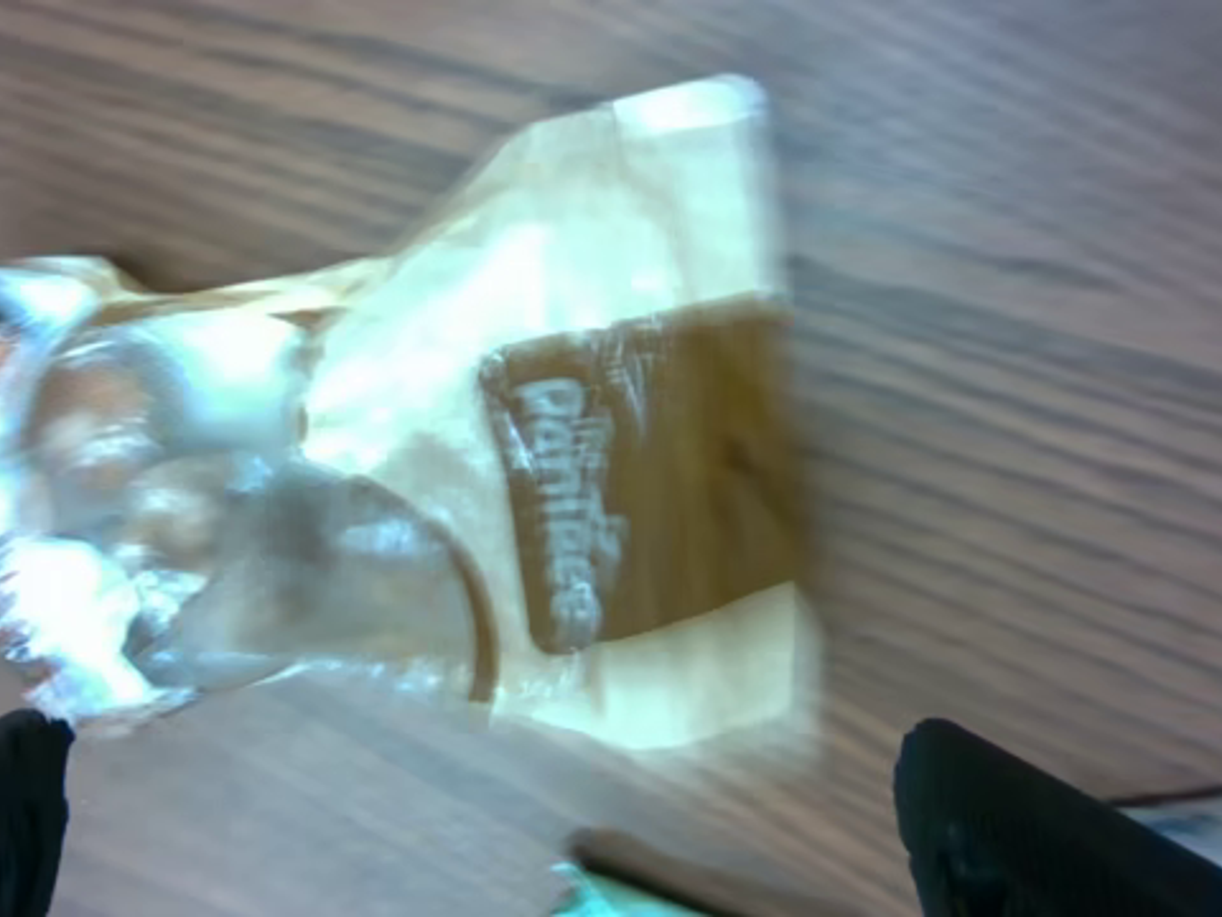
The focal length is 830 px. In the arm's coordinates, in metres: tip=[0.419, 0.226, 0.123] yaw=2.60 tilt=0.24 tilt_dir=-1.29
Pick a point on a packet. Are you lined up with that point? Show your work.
Packet: at (411, 469)
Going straight down, the gripper lands at: (575, 514)
Offset right in the image ~ -0.037 m
Offset up in the image ~ 0.006 m
Image right, in the arm's axes = (cos(yaw), sin(yaw)) = (cos(2.60), sin(2.60)) = (-0.857, 0.516)
Image up, in the arm's axes = (-sin(yaw), cos(yaw)) = (-0.516, -0.857)
Move = offset right * image right + offset up * image up = -0.037 * (-0.857, 0.516) + 0.006 * (-0.516, -0.857) = (0.029, -0.024) m
New position = tip + move = (0.419, 0.226) + (0.029, -0.024) = (0.448, 0.202) m
Length of the move = sqrt(0.029**2 + (-0.024)**2) = 0.038 m
Lined up (within 0.02 m)? 0.038 >= 0.02, so no
